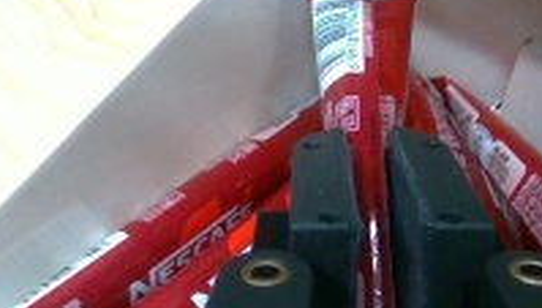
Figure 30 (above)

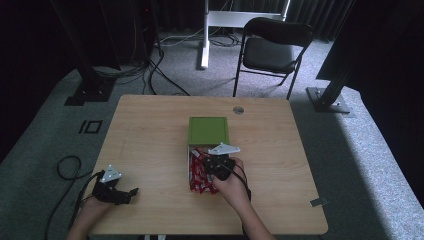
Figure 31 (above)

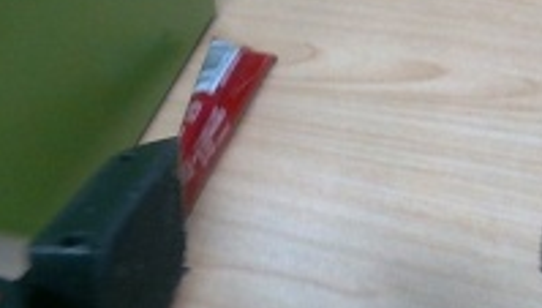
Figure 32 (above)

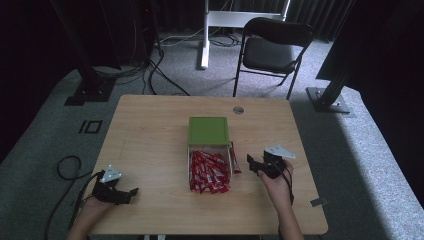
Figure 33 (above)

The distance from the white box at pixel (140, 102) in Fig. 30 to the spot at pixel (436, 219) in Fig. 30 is 71 mm.
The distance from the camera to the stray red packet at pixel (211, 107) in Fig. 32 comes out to 203 mm.
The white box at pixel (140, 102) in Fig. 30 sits 124 mm from the camera.
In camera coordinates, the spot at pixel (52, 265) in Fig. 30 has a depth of 122 mm.
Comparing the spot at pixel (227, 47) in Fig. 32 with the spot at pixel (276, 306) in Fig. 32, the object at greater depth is the spot at pixel (227, 47) in Fig. 32.
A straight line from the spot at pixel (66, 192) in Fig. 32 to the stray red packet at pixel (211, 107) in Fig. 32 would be 53 mm long.
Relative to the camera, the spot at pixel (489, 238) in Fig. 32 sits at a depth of 175 mm.
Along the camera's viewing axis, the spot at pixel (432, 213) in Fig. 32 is 183 mm out.
